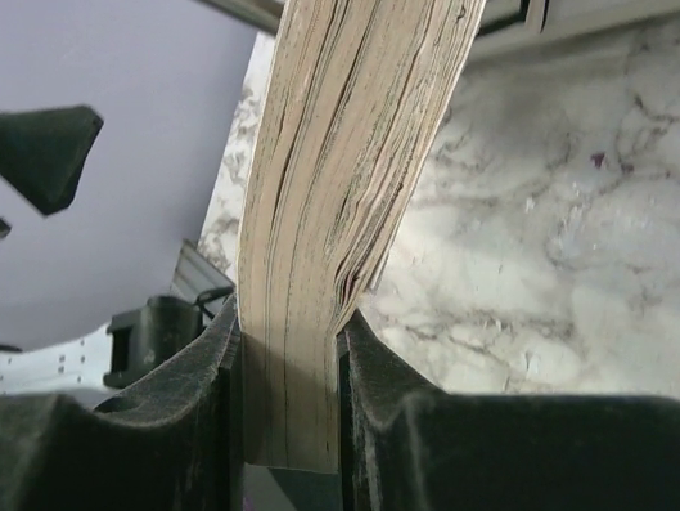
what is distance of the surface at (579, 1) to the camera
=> About 9 inches.
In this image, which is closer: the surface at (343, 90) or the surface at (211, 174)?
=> The surface at (343, 90).
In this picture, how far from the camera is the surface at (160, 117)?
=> About 26 inches.
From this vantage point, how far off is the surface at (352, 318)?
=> About 5 inches.
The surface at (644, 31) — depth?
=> About 11 inches.
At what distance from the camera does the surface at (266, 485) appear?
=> About 19 inches.
